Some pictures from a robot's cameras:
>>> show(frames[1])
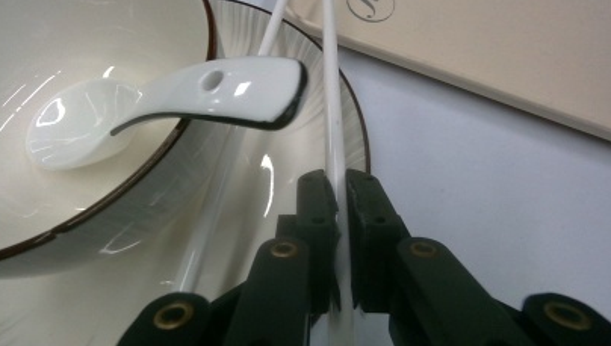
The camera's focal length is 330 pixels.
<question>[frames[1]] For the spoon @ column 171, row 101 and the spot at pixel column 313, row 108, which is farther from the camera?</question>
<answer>spot at pixel column 313, row 108</answer>
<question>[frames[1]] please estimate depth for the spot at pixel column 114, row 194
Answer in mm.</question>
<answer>73</answer>
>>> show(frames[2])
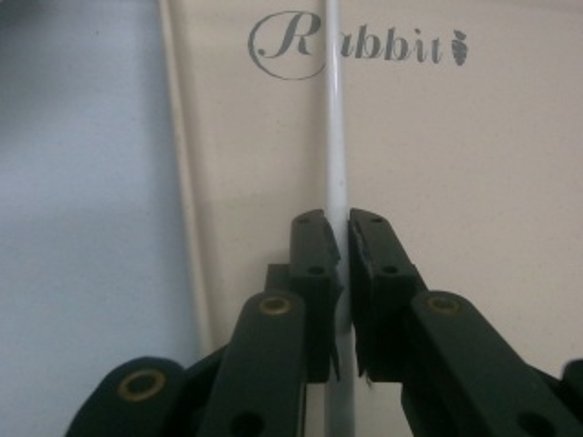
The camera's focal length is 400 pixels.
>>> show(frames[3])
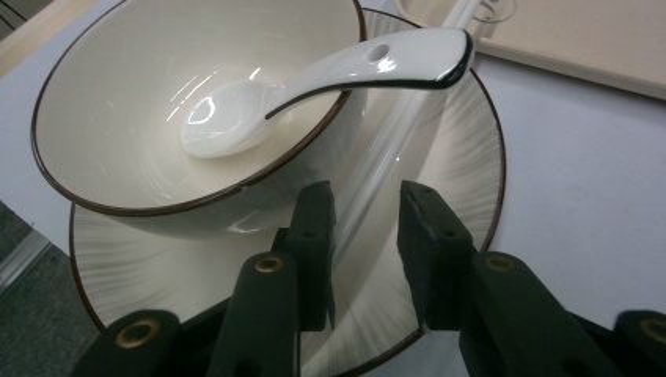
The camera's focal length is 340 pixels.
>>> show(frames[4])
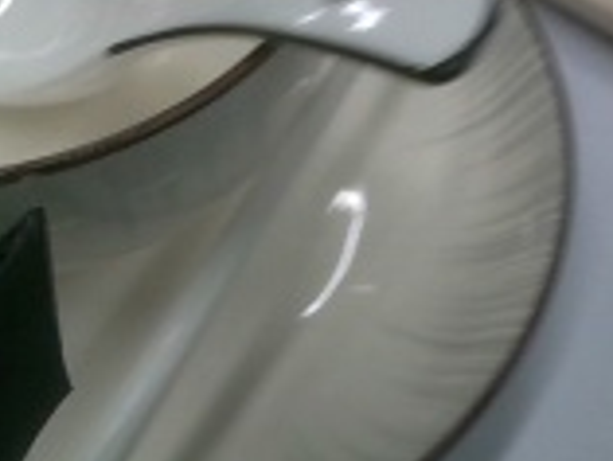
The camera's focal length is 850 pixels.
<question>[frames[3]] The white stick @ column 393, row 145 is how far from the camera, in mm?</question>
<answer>138</answer>
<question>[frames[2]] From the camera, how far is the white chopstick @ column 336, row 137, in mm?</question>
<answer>138</answer>
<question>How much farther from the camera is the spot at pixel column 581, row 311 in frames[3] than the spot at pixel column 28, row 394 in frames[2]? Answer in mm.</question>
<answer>32</answer>
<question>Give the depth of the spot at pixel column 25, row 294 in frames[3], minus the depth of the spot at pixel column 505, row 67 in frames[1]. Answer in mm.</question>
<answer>734</answer>
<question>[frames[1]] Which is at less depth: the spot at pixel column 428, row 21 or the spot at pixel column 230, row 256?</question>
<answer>spot at pixel column 230, row 256</answer>
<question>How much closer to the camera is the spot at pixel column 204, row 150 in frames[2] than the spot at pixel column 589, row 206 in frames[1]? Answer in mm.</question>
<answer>25</answer>
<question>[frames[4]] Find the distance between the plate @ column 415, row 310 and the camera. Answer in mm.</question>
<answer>170</answer>
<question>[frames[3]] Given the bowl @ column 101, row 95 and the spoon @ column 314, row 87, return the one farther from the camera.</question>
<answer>bowl</answer>
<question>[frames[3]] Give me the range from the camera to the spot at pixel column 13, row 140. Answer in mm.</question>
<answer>217</answer>
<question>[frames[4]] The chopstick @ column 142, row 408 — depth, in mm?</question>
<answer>165</answer>
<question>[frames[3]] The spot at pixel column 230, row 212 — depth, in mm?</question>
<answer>95</answer>
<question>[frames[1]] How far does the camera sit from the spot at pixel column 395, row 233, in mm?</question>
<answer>77</answer>
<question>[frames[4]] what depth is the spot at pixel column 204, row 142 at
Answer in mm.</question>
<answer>123</answer>
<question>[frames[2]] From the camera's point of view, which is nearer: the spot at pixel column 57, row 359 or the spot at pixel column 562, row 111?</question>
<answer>spot at pixel column 57, row 359</answer>
